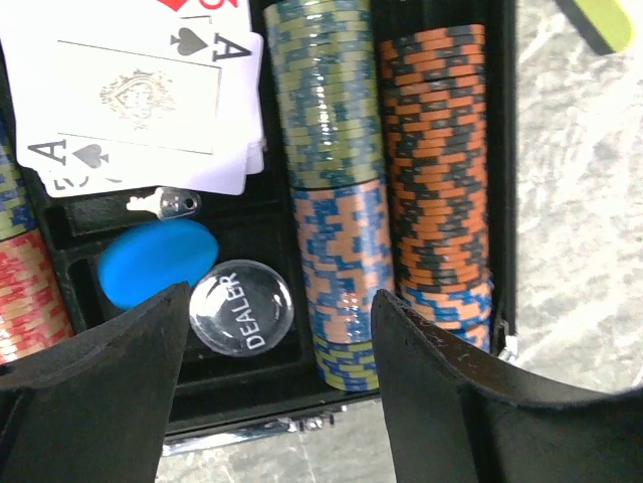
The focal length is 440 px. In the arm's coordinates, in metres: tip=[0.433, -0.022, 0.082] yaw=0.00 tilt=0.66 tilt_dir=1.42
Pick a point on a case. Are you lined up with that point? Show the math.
Case: pixel (237, 392)
Going straight down, the gripper lands at: (270, 250)
Error right in the image: about -0.016 m
Error up in the image: about -0.063 m
Image right, in the arm's axes = (cos(yaw), sin(yaw)) = (cos(0.00), sin(0.00)) = (1.000, 0.000)
Image up, in the arm's axes = (-sin(yaw), cos(yaw)) = (0.000, 1.000)
Move = error right * image right + error up * image up = -0.016 * (1.000, 0.000) + (-0.063) * (0.000, 1.000) = (-0.016, -0.063) m
Target = tip + move = (0.433, -0.022) + (-0.016, -0.063) = (0.417, -0.085) m
Distance to move = sqrt((-0.016)^2 + (-0.063)^2) = 0.065 m
Lined up (within 0.02 m)? 0.065 >= 0.02, so no
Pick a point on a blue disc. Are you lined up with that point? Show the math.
Blue disc: pixel (164, 254)
Going straight down, the gripper lands at: (270, 250)
Error right in the image: about -0.045 m
Error up in the image: about 0.006 m
Image right, in the arm's axes = (cos(yaw), sin(yaw)) = (cos(0.00), sin(0.00)) = (1.000, 0.000)
Image up, in the arm's axes = (-sin(yaw), cos(yaw)) = (0.000, 1.000)
Move = error right * image right + error up * image up = -0.045 * (1.000, 0.000) + 0.006 * (0.000, 1.000) = (-0.045, 0.006) m
Target = tip + move = (0.433, -0.022) + (-0.045, 0.006) = (0.388, -0.016) m
Distance to move = sqrt((-0.045)^2 + 0.006^2) = 0.045 m
Lined up (within 0.02 m)? 0.045 >= 0.02, so no
